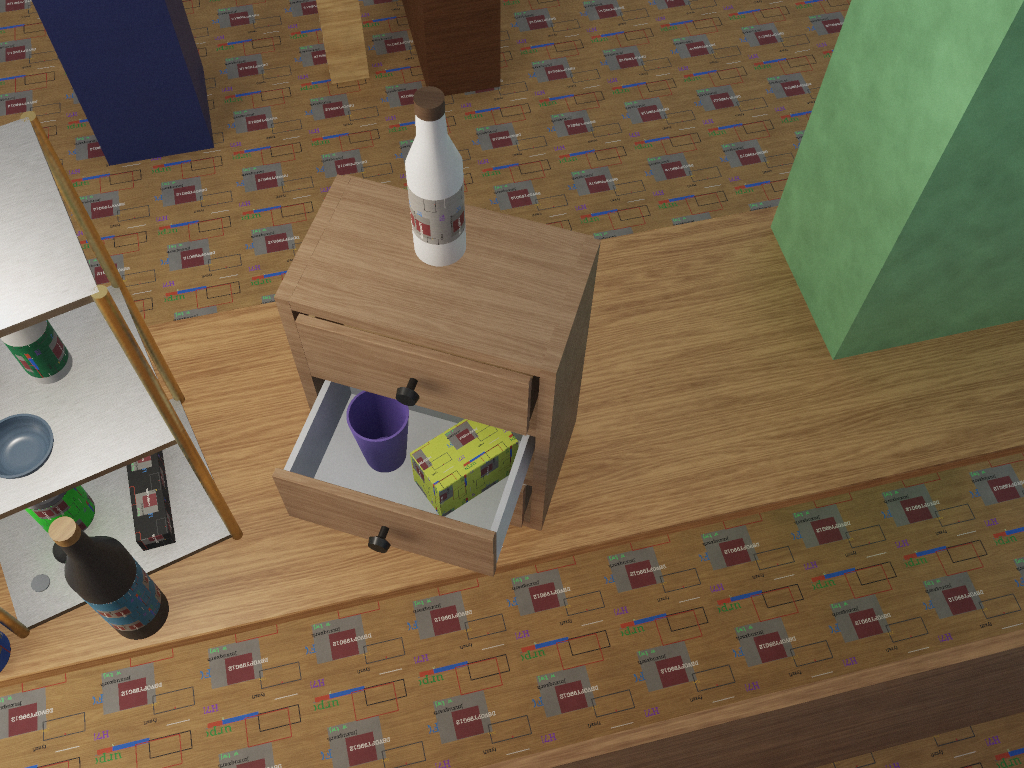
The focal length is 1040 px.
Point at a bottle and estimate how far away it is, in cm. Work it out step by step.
Pixel: (435, 184)
Endpoints: (407, 177), (462, 174)
Apparent size = sqrt((462 - 407)^2 + (177 - 174)^2) = 55 px
Real size: about 5.8 cm
Distance from the camera = focal length * real size / apparent size = 1040 * 5.8 / 55 = 109.7 cm
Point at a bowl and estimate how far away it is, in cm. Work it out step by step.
Pixel: (24, 445)
Endpoints: (27, 414), (27, 475)
Apparent size = 475 - 414 = 61 px
Real size: about 7.2 cm
Distance from the camera = focal length * real size / apparent size = 1040 * 7.2 / 61 = 122.8 cm
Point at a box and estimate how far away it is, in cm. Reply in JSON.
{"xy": [150, 502], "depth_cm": 147.0}
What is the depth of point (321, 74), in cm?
280.3
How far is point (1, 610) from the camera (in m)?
1.341
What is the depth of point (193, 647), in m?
2.021
